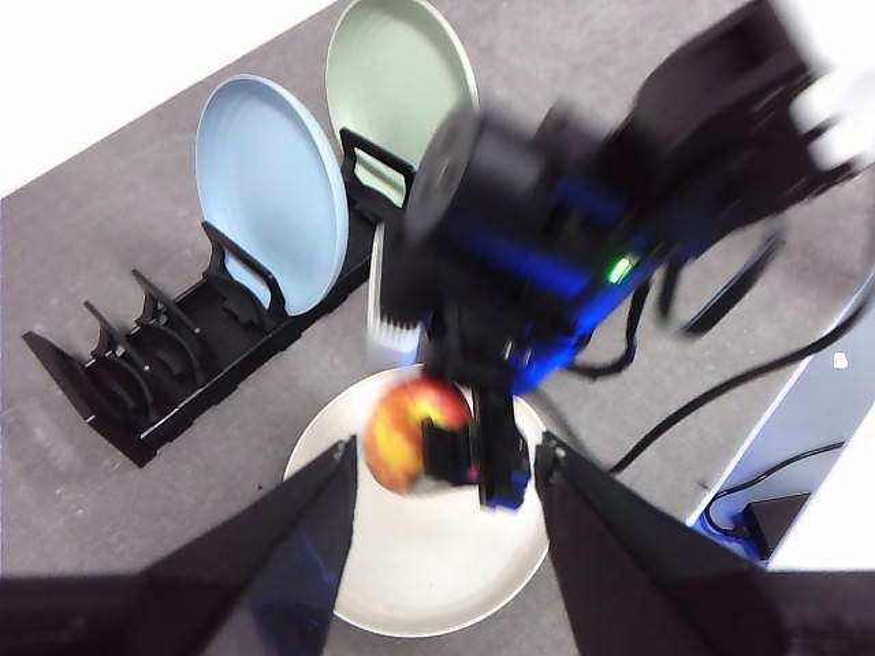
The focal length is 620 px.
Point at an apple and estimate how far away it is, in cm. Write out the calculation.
Location: (393, 433)
Endpoints: (370, 472), (449, 382)
Size in pixels = √((449 − 370)² + (472 − 382)²) = 120 px
Physical size ≈ 5.4 cm
Depth = focal length × physical size / size in pixels = 620 × 5.4 / 120 = 27.9 cm
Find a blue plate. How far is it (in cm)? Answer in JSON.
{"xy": [271, 190], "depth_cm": 54.8}
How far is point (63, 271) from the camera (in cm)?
64.3
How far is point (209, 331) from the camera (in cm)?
56.6
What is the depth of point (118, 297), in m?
0.61
